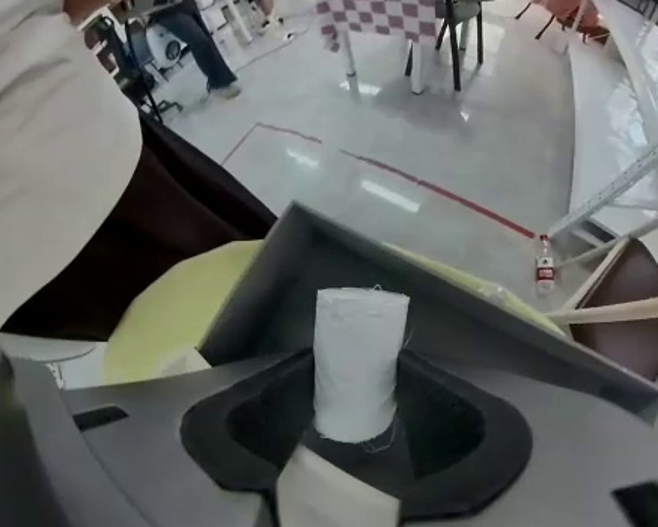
Which is more close to camera, the spot at pixel column 319, row 170 or the small bottle at column 547, row 259? -> small bottle at column 547, row 259
Which is more close to camera, the spot at pixel column 389, row 71 or the spot at pixel column 338, row 210? -> spot at pixel column 338, row 210
Which is more close to camera, the spot at pixel column 559, row 237 or the spot at pixel column 456, row 139? -> spot at pixel column 559, row 237
From the camera, how far is the spot at pixel column 476, row 169? In inches, please. A rough figure will do. Number only. -> 34
